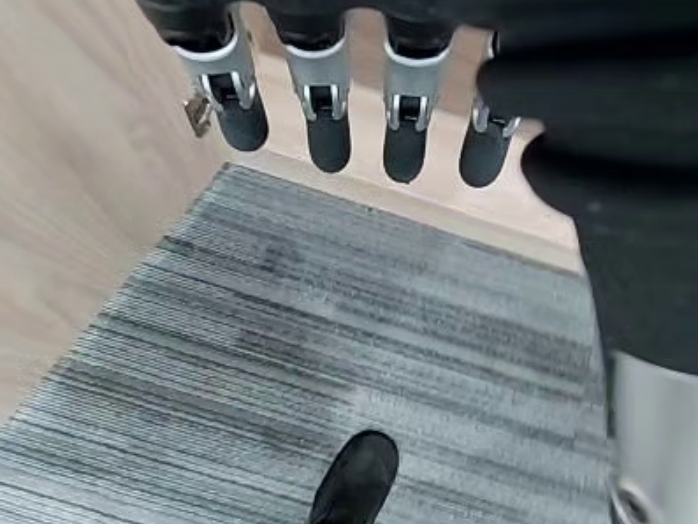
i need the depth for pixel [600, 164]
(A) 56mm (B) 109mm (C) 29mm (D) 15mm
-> (A) 56mm
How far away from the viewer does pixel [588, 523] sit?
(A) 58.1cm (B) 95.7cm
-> (A) 58.1cm
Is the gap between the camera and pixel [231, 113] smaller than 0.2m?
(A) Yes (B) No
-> (A) Yes
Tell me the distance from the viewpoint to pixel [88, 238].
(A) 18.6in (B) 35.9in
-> (A) 18.6in
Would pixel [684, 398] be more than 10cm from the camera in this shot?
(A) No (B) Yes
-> (A) No
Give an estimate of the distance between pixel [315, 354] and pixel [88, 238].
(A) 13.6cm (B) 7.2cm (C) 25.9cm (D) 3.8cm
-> (C) 25.9cm
